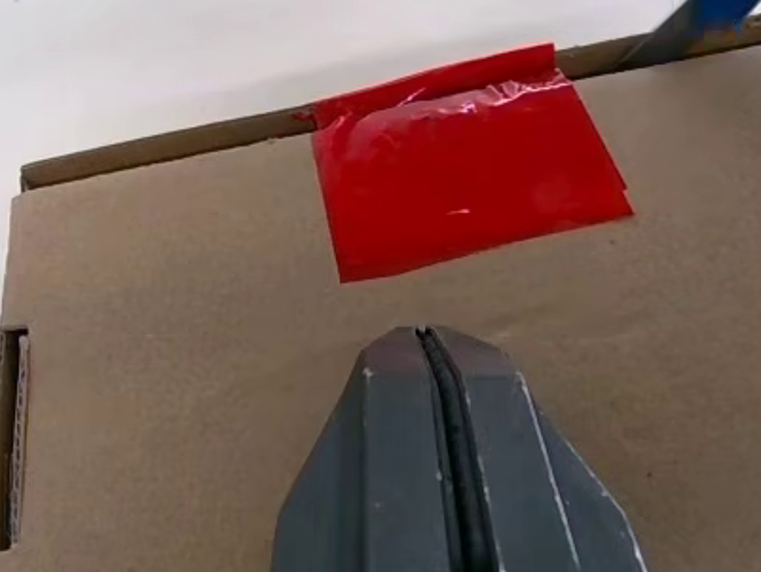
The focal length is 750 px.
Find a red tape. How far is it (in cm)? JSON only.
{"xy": [464, 162], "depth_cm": 12.4}
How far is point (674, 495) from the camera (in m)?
0.091
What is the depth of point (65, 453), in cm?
10.3
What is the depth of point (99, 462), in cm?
10.2
